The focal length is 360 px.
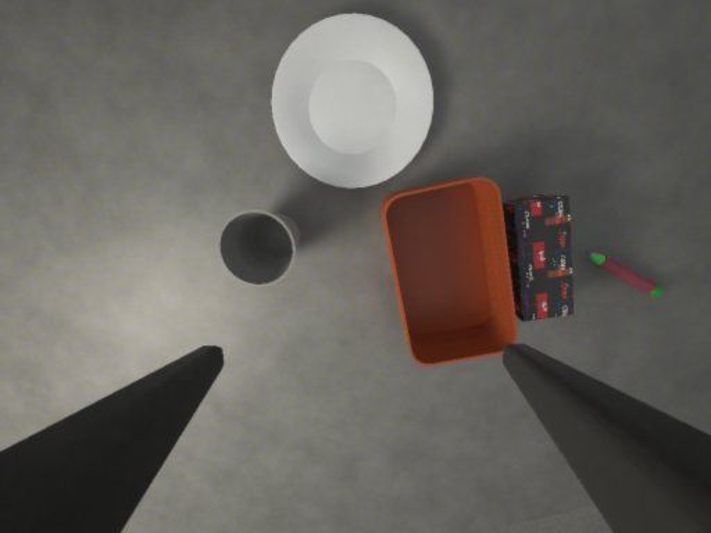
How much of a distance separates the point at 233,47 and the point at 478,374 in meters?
0.510

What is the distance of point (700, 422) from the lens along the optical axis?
498 millimetres

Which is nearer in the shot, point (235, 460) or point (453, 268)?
point (453, 268)

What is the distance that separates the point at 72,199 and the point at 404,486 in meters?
0.607

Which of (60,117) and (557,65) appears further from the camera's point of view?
(60,117)

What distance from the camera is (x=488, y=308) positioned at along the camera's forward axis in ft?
1.529

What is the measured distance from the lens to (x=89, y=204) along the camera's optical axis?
453 mm

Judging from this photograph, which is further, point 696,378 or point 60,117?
point 696,378

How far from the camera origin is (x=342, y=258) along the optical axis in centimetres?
46.0

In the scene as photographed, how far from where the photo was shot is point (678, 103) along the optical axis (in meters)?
0.406

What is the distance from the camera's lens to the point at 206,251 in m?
0.463

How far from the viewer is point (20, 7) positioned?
404 millimetres

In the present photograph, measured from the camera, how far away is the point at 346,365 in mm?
495

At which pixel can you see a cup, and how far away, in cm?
(258, 246), 45.1 cm

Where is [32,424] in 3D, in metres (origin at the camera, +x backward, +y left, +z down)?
(-0.532, 0.482, 0.235)

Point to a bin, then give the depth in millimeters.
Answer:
[450, 269], 456 millimeters

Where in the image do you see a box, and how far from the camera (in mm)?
(539, 256), 388 mm

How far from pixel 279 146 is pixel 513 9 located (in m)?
0.299

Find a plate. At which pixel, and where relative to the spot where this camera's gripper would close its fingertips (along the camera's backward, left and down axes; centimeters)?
(352, 100), offset (-30.6, 0.6, -21.8)

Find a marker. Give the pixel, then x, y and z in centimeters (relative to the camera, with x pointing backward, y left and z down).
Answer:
(626, 274), at (-43.6, -33.2, 0.9)

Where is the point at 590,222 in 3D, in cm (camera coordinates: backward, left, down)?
(-44.0, -29.0, -5.4)

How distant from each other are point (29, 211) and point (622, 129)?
0.735m
